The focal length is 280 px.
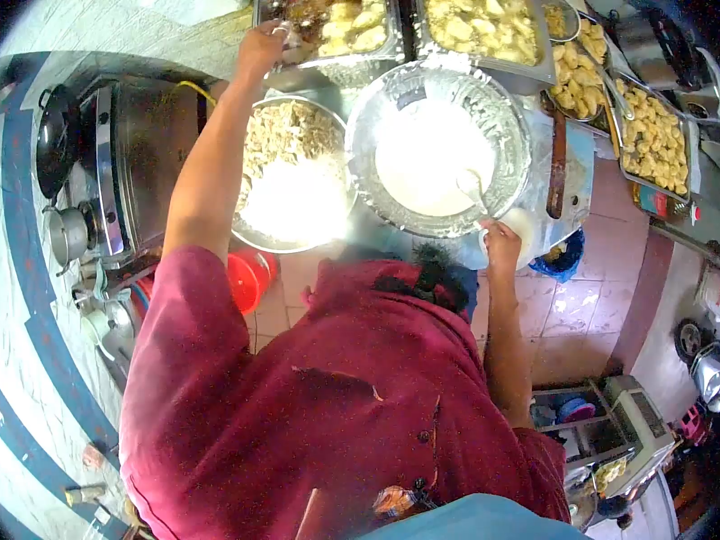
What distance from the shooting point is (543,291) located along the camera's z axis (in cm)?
134.4

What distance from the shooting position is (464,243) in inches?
26.57

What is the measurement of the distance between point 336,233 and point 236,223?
0.891ft

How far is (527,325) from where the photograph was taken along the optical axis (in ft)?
4.480

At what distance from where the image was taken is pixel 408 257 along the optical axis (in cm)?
68.3

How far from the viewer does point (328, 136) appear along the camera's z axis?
1.894 ft

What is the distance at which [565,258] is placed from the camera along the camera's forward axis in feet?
3.507

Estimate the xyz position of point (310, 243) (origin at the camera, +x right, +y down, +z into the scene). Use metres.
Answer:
(-0.132, -0.072, 0.725)

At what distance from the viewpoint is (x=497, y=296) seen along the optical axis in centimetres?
43.3

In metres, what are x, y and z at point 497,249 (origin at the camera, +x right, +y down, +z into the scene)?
(0.237, -0.038, 0.435)

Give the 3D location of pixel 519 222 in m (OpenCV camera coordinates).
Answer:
(0.401, -0.123, 0.607)

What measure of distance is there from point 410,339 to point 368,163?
1.293 ft

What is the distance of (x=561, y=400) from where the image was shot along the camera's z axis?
4.723 feet

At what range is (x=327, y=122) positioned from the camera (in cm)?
57.4
